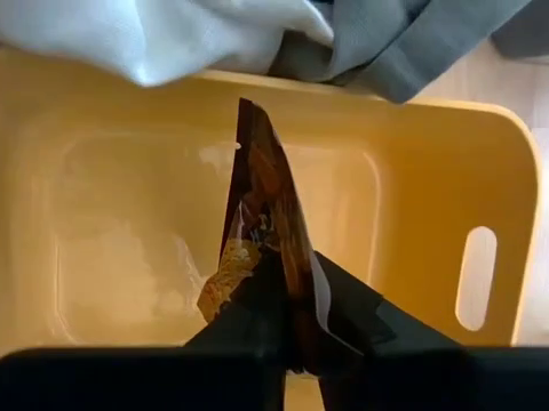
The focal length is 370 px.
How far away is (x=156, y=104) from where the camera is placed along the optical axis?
155mm

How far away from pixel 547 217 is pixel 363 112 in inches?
8.34

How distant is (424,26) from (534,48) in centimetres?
17.9

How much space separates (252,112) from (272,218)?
0.103ft

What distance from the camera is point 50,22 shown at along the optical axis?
7.3 centimetres

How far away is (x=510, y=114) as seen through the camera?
0.448 ft

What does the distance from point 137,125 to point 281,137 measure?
0.070 m

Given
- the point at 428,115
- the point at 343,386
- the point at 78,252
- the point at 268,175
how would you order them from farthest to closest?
1. the point at 78,252
2. the point at 428,115
3. the point at 268,175
4. the point at 343,386

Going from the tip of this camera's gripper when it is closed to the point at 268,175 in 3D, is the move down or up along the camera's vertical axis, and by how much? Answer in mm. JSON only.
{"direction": "up", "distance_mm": 26}

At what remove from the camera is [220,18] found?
0.086m

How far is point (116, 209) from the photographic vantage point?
170 millimetres

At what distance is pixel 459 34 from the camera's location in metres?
0.086

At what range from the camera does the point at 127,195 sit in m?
0.170

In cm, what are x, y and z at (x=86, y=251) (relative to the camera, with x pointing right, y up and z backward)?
(-8.8, -2.2, -16.8)

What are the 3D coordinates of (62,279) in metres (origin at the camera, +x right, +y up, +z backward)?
(-0.098, -0.034, -0.166)

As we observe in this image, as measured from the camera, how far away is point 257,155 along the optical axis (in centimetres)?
10.0

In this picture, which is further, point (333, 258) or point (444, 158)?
point (333, 258)

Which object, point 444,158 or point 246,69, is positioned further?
point 444,158

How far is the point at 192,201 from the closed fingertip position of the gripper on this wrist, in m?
0.087

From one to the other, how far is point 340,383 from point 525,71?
0.257 metres

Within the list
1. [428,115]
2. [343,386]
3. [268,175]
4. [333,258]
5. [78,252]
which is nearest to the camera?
[343,386]

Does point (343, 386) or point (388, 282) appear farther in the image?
point (388, 282)

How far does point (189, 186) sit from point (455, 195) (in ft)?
0.412

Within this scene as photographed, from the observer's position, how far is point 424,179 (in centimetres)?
19.0

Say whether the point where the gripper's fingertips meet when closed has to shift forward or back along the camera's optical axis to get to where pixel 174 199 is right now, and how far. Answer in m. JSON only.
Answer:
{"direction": "forward", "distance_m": 0.068}

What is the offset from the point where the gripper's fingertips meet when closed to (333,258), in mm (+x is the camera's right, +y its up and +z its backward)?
(28, -12, -103)

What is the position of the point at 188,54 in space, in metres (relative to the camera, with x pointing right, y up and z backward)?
(-0.021, 0.037, -0.089)
